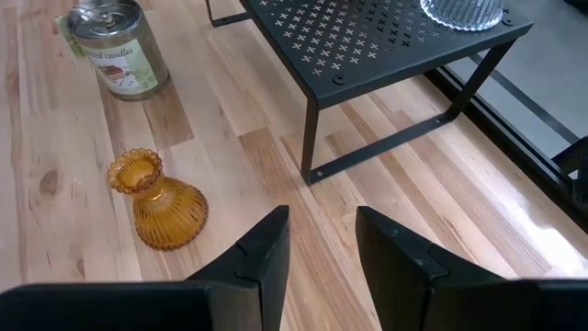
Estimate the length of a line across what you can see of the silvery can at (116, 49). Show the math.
True span ≈ 7.2 cm
Edges: (94, 64), (150, 28)
Span in pixels = √((150 − 94)² + (64 − 28)²) = 67 px
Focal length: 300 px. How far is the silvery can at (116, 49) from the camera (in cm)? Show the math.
Distance from the camera = focal length × true span / span in pixels = 300 × 7.2 / 67 = 32.2 cm
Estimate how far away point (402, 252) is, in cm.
7.0
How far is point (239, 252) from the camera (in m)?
0.070
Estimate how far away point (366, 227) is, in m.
0.092
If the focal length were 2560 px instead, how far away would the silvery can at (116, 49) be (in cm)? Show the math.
Distance from the camera = focal length × true span / span in pixels = 2560 × 7.2 / 67 = 275.1 cm
